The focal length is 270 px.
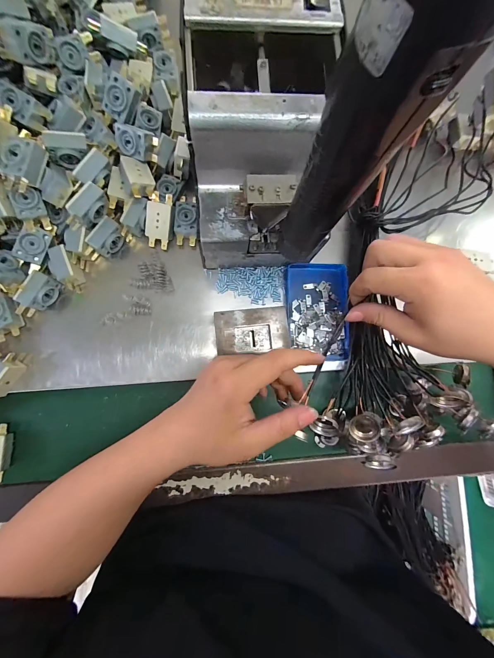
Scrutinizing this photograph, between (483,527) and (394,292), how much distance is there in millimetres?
1605

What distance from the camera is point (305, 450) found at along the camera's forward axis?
32.7cm

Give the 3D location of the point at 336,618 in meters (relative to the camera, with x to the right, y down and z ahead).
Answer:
(0.070, 0.225, 0.209)

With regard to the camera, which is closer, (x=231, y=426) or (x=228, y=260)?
(x=231, y=426)

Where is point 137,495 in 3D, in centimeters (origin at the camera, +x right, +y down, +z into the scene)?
(-9.6, 14.7, 23.7)

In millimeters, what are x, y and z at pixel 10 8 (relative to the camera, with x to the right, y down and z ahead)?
(-223, -302, 253)

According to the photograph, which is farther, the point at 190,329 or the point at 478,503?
the point at 478,503

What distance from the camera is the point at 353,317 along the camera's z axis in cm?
24.8

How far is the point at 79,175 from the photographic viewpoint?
0.267 m

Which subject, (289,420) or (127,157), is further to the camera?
(127,157)

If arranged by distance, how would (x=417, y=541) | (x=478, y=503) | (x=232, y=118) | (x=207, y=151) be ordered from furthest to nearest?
1. (x=478, y=503)
2. (x=417, y=541)
3. (x=207, y=151)
4. (x=232, y=118)

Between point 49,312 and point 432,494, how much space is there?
1220mm

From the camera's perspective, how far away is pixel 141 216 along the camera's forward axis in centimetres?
29.6

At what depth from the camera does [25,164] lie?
247 millimetres

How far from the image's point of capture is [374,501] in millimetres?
834

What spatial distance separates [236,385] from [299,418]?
0.057 m

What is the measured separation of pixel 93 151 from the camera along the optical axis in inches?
10.71

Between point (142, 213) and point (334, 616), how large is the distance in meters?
0.407

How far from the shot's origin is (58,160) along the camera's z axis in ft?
0.900

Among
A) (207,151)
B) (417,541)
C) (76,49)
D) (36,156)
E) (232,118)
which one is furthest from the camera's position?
(417,541)

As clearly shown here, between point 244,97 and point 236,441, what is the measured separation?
9.90 inches

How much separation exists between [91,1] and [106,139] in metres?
0.179

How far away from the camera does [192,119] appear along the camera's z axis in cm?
18.6
